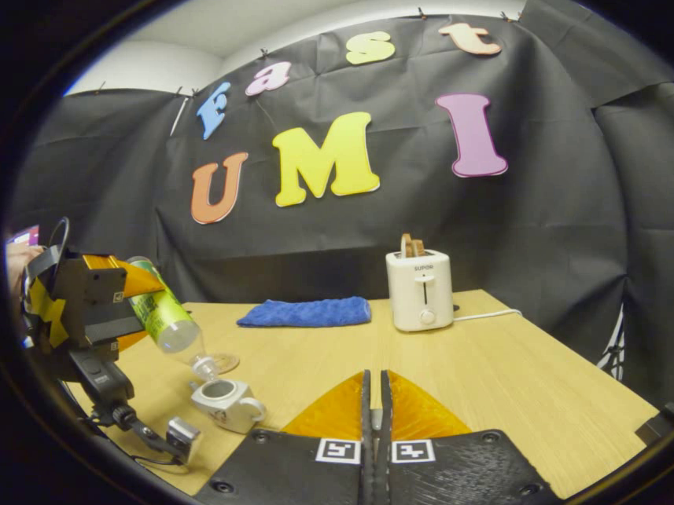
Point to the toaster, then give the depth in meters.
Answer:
column 418, row 290, 0.449 meters
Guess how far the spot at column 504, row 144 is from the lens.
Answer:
~0.511 meters
